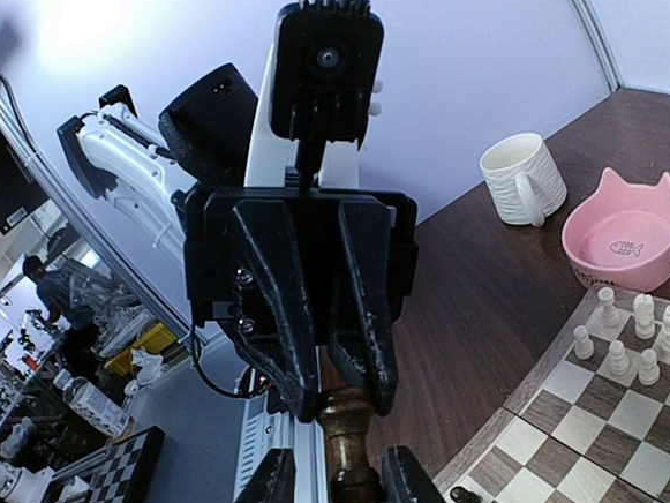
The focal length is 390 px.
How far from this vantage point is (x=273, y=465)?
7.9 centimetres

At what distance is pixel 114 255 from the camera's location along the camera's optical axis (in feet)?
2.210

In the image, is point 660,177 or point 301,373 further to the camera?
point 660,177

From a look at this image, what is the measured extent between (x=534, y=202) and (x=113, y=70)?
2.183 feet

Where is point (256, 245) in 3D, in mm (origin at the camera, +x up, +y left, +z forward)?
(2, 25, 123)

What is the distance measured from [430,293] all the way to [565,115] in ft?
1.598

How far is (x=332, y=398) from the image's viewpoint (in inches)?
3.63

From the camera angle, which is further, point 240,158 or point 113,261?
point 113,261

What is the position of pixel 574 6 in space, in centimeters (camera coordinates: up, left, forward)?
(47.1, -46.0, 55.2)

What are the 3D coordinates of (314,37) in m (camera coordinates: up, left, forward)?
(0.069, 0.007, 0.113)

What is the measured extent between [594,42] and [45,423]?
365.9cm

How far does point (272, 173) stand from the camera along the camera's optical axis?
167 millimetres

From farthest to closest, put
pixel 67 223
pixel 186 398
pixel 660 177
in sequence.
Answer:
pixel 67 223 → pixel 186 398 → pixel 660 177

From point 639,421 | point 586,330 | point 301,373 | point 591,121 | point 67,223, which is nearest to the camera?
point 301,373

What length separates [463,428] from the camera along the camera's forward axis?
11.90 inches

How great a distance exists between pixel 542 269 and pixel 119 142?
0.452 m

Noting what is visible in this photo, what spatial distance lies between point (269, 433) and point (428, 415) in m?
0.210

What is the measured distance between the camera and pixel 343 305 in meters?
0.149

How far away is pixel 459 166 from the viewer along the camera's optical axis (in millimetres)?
670

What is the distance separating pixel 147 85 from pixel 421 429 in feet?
2.075

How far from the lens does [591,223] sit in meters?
0.361

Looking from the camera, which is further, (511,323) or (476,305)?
(476,305)

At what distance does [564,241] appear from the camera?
0.340 m
